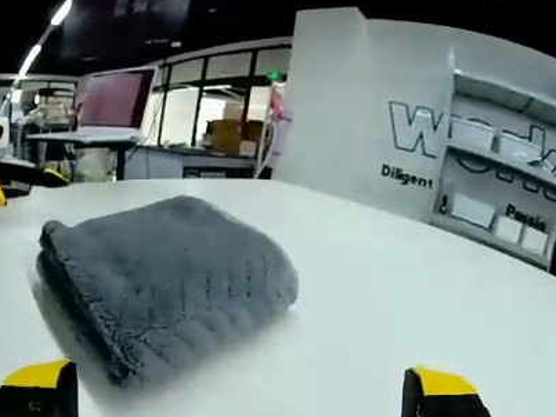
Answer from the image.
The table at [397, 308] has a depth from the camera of 31.0 cm.
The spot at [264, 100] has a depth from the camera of 389.2 cm.
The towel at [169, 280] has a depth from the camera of 16.2 cm.
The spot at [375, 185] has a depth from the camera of 273.5 cm.
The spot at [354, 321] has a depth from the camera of 26.9 cm.
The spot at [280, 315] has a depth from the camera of 25.6 cm.
